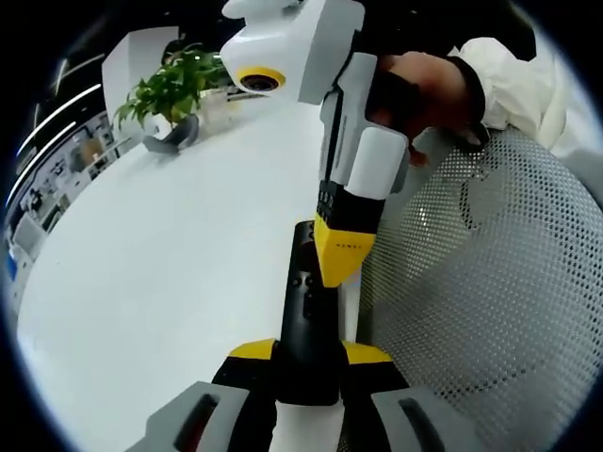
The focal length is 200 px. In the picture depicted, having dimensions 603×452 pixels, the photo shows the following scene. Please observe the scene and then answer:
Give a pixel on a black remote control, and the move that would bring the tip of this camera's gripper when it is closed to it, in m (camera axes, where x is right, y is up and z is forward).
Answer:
(303, 311), offset (-0.002, 0.006, -0.003)

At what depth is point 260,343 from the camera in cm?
9.6

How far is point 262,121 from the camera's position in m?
0.516

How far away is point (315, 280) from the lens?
0.132 metres

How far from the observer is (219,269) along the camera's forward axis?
6.52 inches

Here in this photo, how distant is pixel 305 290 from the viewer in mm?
130

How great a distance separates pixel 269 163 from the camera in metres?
0.303

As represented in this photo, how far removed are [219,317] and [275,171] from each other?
8.65 inches

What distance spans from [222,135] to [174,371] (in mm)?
543

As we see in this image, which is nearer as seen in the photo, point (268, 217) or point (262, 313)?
point (262, 313)

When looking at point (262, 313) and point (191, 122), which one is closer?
point (262, 313)

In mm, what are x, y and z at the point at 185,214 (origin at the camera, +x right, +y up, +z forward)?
(-165, 35, 221)

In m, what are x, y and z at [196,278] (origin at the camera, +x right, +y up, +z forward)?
(-0.105, -0.034, 0.159)

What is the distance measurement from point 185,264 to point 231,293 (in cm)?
6.6

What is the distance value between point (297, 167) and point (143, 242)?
0.247m

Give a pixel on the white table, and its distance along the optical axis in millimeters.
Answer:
(160,264), 168 millimeters

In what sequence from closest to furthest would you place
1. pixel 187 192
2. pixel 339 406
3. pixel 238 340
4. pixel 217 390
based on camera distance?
pixel 217 390 → pixel 339 406 → pixel 238 340 → pixel 187 192

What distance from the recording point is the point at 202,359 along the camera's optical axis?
111mm

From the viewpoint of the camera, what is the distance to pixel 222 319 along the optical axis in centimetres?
13.4

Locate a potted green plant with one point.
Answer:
[174,85]
